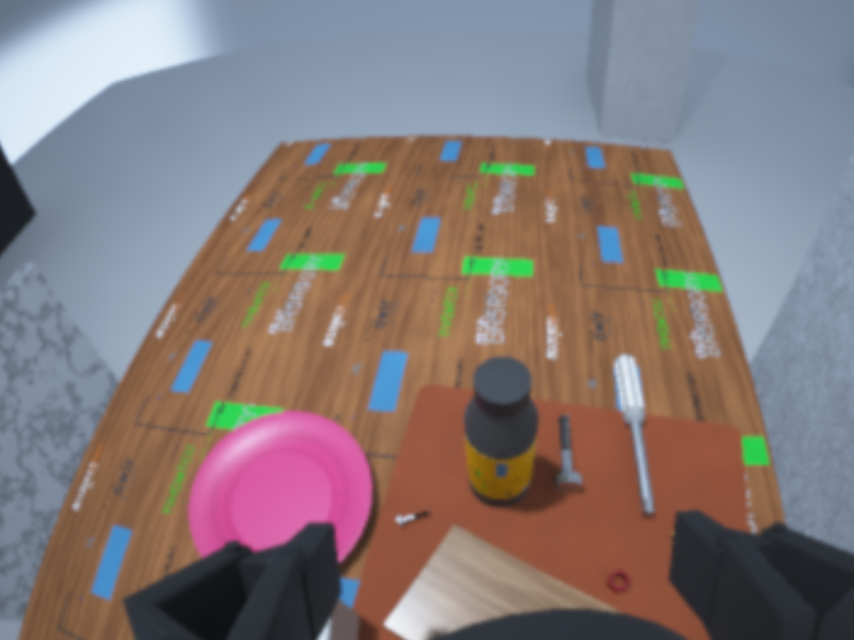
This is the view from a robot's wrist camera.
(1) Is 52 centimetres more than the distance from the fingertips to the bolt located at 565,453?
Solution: yes
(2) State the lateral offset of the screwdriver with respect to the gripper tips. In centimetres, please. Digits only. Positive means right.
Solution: 10.8
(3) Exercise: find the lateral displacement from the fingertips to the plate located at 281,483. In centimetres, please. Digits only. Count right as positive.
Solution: -14.9
